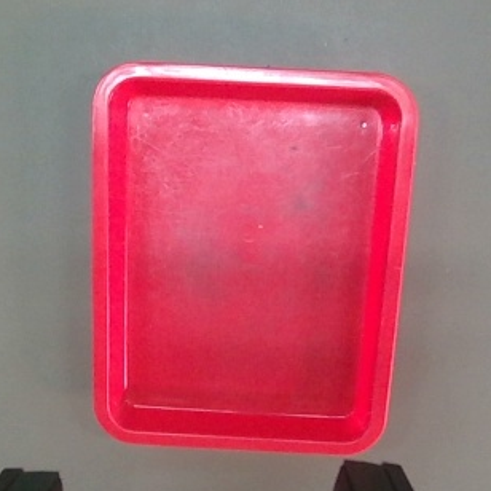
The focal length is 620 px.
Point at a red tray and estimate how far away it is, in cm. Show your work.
Location: (254, 257)
Edge pixels: (238, 449), (257, 70)
Size in pixels = sqrt((257 - 238)^2 + (449 - 70)^2) = 379 px
True size ≈ 33.1 cm
Depth = focal length * true size / size in pixels = 620 * 33.1 / 379 = 54.1 cm
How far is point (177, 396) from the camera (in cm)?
58.2
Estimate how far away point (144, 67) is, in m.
0.499
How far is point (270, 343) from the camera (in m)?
0.568
